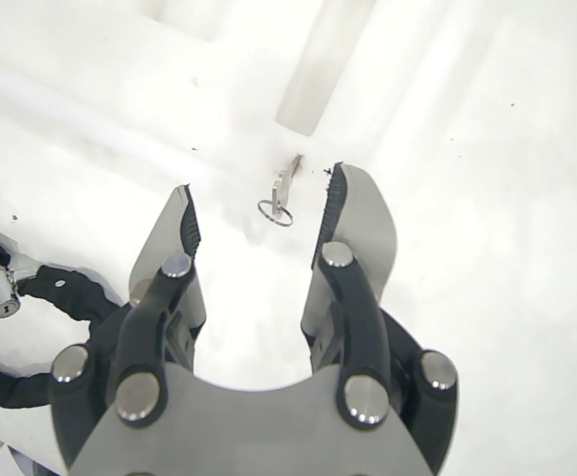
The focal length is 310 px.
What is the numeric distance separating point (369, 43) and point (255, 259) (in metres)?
0.160

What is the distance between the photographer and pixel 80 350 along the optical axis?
2.93 inches

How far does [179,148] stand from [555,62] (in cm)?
23.2

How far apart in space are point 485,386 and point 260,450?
0.261 meters

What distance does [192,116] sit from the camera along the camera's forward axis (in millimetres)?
161

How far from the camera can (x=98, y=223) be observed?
230mm

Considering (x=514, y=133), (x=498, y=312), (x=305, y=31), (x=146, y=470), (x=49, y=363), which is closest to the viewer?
(x=146, y=470)

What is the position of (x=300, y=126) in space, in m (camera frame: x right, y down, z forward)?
(0.006, -0.062, 0.162)

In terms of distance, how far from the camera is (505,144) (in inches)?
7.38

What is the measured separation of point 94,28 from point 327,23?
0.442 ft

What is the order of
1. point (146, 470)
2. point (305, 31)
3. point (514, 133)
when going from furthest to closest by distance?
point (514, 133)
point (305, 31)
point (146, 470)

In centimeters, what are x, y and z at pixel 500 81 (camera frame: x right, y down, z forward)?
(13.0, -9.4, 17.4)

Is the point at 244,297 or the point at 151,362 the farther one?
the point at 244,297

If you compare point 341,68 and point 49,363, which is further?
point 49,363

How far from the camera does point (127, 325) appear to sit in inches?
2.95

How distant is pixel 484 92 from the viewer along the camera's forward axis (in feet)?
0.579

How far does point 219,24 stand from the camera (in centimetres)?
14.7

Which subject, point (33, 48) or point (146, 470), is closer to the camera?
point (146, 470)

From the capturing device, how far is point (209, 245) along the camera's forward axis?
0.229m

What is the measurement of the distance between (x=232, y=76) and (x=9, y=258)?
0.807 ft

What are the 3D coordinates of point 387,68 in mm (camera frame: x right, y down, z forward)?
(52, -88, 148)

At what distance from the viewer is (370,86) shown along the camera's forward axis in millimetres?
152

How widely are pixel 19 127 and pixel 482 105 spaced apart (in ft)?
1.094
